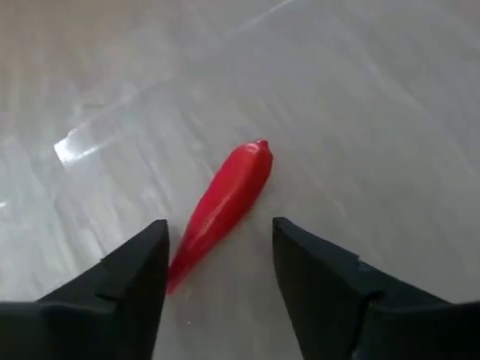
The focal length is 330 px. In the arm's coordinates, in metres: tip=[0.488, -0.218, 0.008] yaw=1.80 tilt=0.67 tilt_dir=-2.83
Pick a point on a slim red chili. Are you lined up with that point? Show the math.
Slim red chili: at (224, 204)
Spot straight below the gripper: (222, 240)
Offset right in the image: about 0.000 m
Offset up in the image: about 0.008 m
Image right, in the arm's axes = (cos(yaw), sin(yaw)) = (cos(1.80), sin(1.80)) = (-0.227, 0.974)
Image up, in the arm's axes = (-sin(yaw), cos(yaw)) = (-0.974, -0.227)
Move = offset right * image right + offset up * image up = 0.000 * (-0.227, 0.974) + 0.008 * (-0.974, -0.227) = (-0.008, -0.002) m
New position = tip + move = (0.488, -0.218) + (-0.008, -0.002) = (0.480, -0.220) m
Length of the move = sqrt((-0.008)^2 + (-0.002)^2) = 0.008 m
Lined up (within 0.02 m)? 0.008 < 0.02, so yes
